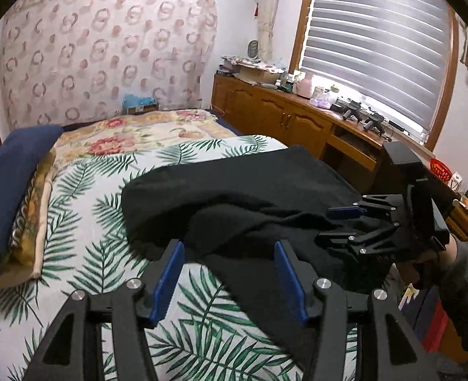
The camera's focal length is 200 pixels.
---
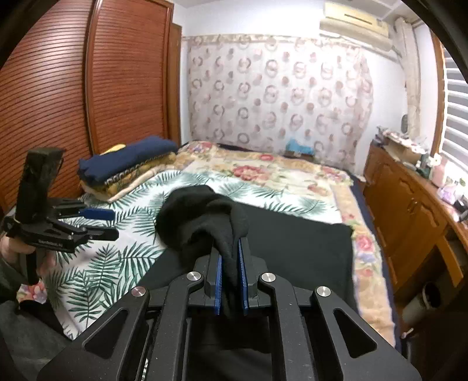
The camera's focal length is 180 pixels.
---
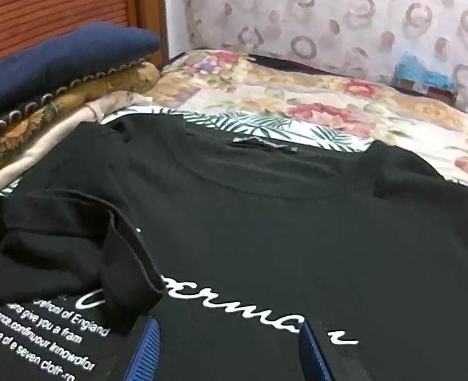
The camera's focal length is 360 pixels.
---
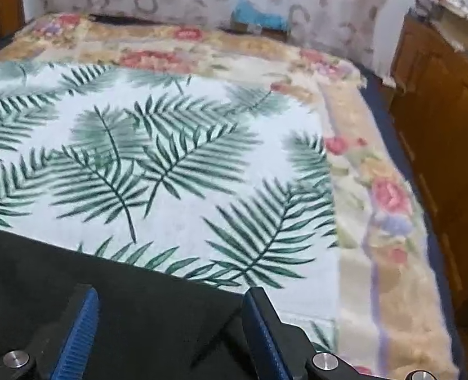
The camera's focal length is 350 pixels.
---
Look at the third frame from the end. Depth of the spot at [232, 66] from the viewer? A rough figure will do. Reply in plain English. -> The camera is 175cm from the spot at [232, 66].
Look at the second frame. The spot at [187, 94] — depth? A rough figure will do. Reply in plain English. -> It's roughly 211cm from the lens.
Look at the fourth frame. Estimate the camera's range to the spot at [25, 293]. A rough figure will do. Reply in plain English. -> Roughly 17cm from the viewpoint.
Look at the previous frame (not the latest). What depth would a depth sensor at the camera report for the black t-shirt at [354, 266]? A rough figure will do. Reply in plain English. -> It's roughly 20cm from the lens.
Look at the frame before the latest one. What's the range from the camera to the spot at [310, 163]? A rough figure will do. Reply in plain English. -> The depth is 29cm.
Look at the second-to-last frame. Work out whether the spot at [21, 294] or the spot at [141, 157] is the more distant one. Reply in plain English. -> That would be the spot at [141, 157].
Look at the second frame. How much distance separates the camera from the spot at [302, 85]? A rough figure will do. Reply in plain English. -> Approximately 162cm.
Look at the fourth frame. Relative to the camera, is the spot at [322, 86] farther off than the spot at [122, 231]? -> Yep
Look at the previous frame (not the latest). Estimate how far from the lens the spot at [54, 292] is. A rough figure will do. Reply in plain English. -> Looks like 18cm.
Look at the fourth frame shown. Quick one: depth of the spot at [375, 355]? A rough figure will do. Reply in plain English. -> Roughly 45cm.
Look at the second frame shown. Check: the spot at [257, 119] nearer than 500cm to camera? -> Yep
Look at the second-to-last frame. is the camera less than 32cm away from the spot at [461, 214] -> Yep
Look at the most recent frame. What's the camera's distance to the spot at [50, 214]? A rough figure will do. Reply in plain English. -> Depth: 22cm.
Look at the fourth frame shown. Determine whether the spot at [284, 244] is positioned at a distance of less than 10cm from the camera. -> Nope
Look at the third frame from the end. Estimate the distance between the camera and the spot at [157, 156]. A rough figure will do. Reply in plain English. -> Depth: 51cm.
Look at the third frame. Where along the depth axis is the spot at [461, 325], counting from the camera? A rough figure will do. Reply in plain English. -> Its depth is about 16cm.
